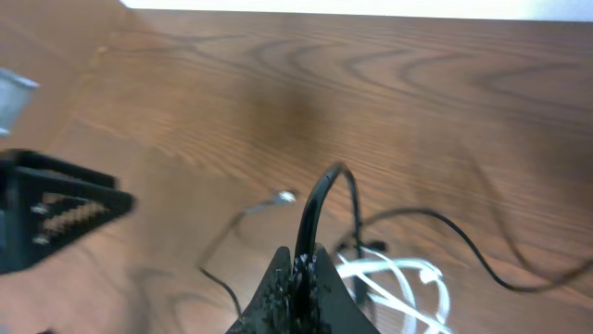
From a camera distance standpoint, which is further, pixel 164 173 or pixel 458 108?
pixel 164 173

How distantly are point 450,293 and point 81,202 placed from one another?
376 mm

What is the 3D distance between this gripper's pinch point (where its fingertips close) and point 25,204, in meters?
0.18

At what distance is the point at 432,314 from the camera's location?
0.34 meters

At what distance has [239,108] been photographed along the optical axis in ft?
1.84

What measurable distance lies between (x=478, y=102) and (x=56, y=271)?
812 millimetres

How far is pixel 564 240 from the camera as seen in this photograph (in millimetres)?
321

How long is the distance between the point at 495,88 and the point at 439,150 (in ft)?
0.37

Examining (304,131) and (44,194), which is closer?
(44,194)

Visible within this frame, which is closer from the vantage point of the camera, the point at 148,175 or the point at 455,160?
the point at 455,160

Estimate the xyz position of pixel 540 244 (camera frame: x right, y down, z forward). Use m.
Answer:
(0.272, 0.087, 0.328)

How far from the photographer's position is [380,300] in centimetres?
36.8

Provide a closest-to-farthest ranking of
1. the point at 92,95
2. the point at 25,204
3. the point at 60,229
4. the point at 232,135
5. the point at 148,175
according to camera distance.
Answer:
the point at 25,204
the point at 60,229
the point at 232,135
the point at 148,175
the point at 92,95

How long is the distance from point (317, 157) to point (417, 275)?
0.21 metres

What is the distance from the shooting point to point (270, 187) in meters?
0.48

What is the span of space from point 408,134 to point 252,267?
0.30 m

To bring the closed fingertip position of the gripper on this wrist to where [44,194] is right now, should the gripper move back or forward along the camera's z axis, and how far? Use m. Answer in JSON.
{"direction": "forward", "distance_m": 0.093}

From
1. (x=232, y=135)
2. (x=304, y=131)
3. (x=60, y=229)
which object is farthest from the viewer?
(x=232, y=135)

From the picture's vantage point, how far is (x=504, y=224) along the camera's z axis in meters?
0.35

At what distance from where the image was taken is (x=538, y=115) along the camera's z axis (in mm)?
370

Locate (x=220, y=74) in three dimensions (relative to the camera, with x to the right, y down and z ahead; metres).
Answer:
(-0.150, -0.185, 0.611)

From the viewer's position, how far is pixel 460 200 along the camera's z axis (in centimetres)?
37.2

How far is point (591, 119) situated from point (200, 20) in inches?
28.44

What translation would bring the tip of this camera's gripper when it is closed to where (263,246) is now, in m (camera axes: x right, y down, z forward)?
(-0.045, 0.086, 0.355)

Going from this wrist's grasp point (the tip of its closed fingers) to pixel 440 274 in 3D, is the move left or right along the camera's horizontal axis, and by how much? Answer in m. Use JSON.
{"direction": "right", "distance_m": 0.174}

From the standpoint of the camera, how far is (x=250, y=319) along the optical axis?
60 millimetres

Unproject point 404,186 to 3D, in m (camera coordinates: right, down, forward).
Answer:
(0.149, 0.027, 0.403)
